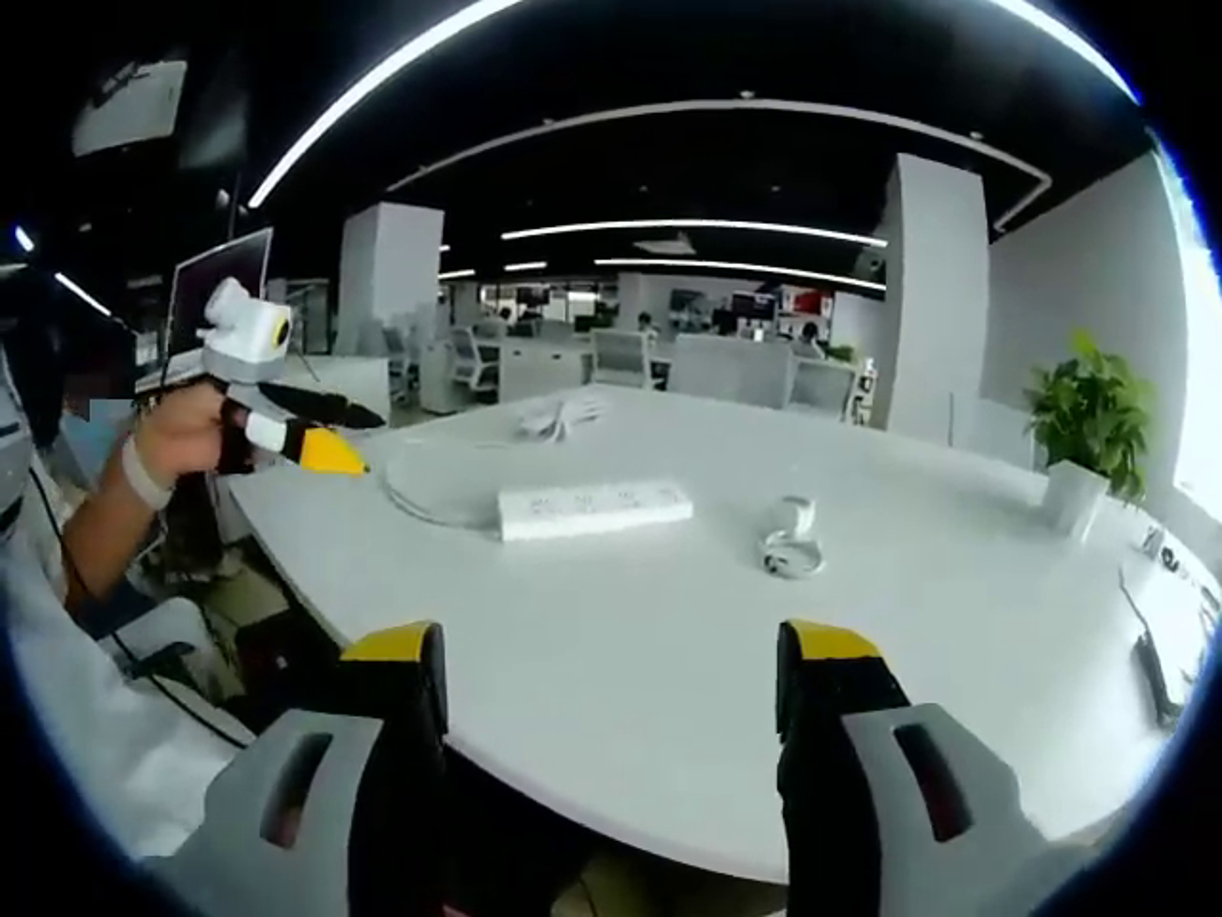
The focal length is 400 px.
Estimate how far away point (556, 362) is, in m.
2.995
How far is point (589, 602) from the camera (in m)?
0.295
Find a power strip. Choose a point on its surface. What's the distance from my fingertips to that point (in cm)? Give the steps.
Where the fingertips would meet: at (645, 620), depth: about 12.8 cm
Power strip: at (596, 507), depth: about 39.9 cm
Forward = object depth - fingertip depth = 39.9 - 12.8 = 27.1 cm
Right of the fingertips: about -2.6 cm
Down from the fingertips: about -0.4 cm
Total distance = sqrt(forward^2 + right^2 + down^2) = sqrt(27.1^2 + (-2.6)^2 + (-0.4)^2) = 27.2 cm
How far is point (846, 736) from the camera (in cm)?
5.3
